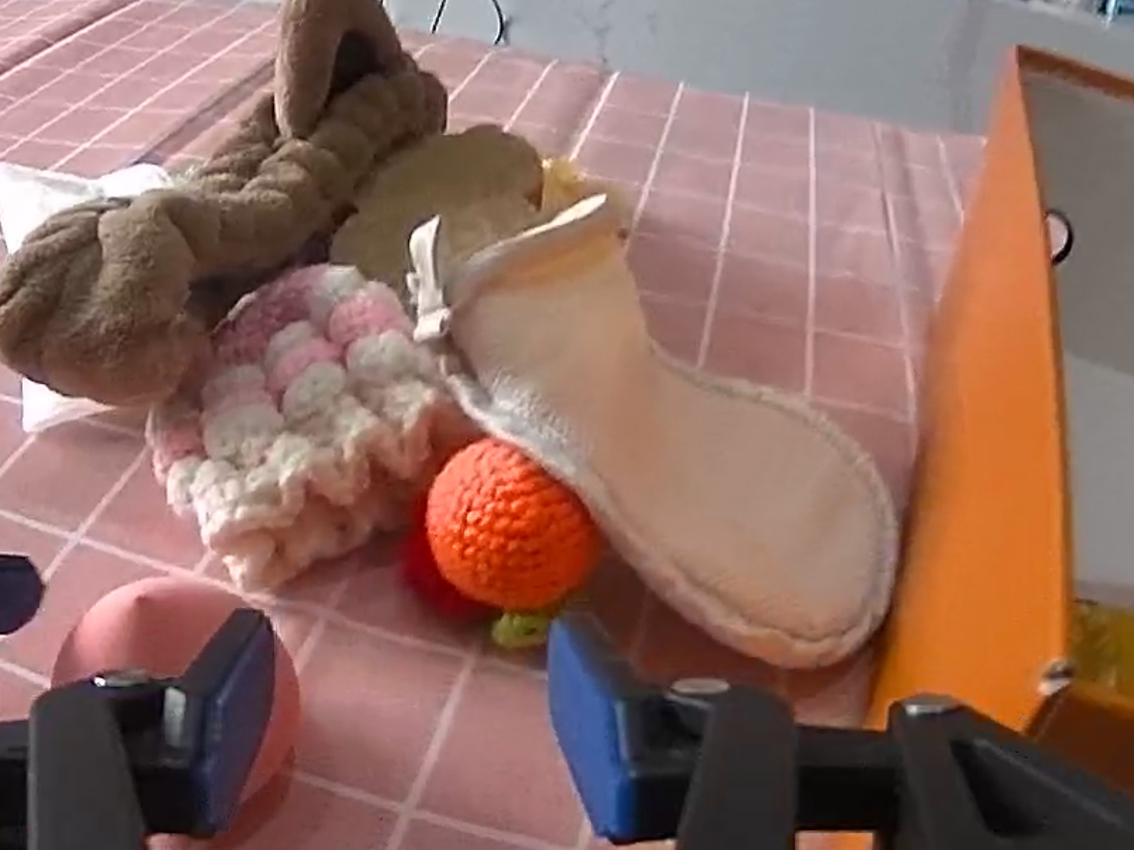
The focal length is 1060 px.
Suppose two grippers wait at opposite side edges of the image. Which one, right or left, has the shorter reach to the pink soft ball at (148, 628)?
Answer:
Left
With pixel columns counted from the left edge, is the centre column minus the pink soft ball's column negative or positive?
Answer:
Positive
